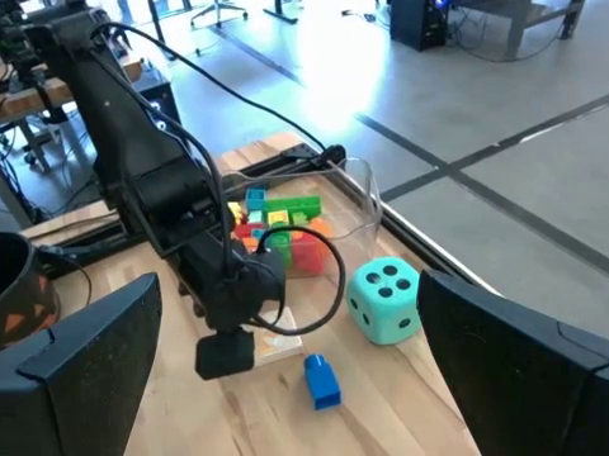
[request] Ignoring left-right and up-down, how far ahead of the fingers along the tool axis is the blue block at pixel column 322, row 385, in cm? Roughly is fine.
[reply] ~28 cm.
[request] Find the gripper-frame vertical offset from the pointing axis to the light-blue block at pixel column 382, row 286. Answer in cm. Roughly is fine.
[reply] 19 cm down.
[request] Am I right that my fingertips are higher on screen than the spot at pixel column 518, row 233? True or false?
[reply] False.
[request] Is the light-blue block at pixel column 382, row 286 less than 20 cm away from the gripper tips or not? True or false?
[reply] False.
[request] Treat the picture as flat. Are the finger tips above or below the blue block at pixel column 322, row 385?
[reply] Above.
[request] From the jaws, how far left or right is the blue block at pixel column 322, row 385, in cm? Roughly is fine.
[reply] 6 cm to the right.
